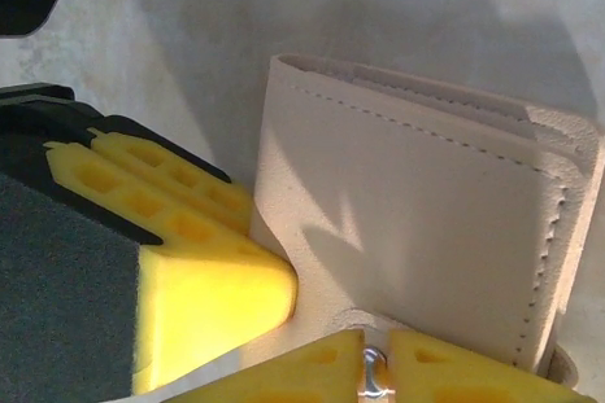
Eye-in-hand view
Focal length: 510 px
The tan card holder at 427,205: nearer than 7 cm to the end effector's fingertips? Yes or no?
Yes
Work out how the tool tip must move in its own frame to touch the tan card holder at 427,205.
0.9 cm right, 2.7 cm up, 0.7 cm forward
